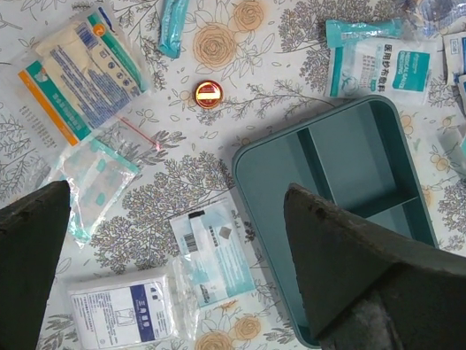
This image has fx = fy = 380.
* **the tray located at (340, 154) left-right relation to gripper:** right
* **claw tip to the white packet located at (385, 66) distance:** 29 cm
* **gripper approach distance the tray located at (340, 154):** 14 cm
